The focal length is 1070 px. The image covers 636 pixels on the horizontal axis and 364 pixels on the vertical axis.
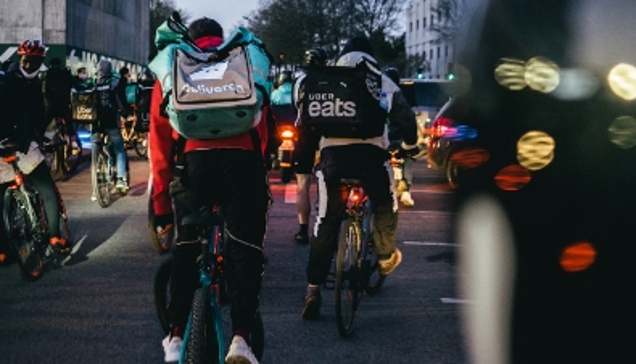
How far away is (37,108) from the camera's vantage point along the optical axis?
327 inches

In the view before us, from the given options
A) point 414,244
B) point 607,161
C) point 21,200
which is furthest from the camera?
point 414,244

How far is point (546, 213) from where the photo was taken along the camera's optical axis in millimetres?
3828

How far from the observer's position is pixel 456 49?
4.60 meters

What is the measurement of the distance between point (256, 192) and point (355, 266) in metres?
2.31

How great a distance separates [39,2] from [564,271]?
37014 mm

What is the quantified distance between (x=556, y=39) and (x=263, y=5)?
2999 inches

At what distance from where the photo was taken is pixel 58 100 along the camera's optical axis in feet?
46.2

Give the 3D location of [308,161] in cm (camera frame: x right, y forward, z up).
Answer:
(-6, 683, 13)

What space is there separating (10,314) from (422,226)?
6.50 meters

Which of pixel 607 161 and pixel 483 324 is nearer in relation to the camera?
pixel 607 161

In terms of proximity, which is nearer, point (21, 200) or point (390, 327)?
point (390, 327)

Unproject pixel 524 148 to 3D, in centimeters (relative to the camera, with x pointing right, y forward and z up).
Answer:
(76, 393, 12)

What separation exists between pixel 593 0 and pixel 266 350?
10.9 ft

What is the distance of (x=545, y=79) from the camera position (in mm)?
3676

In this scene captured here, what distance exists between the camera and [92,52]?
137 feet

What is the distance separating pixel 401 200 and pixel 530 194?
1051 cm

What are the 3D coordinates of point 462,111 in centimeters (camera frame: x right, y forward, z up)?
(69, 508, 33)

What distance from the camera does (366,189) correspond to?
21.9 feet

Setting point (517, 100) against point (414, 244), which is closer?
point (517, 100)

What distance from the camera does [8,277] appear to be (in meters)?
8.31

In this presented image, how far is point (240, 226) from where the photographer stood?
14.4ft

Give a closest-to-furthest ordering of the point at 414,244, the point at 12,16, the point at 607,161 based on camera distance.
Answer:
the point at 607,161, the point at 414,244, the point at 12,16
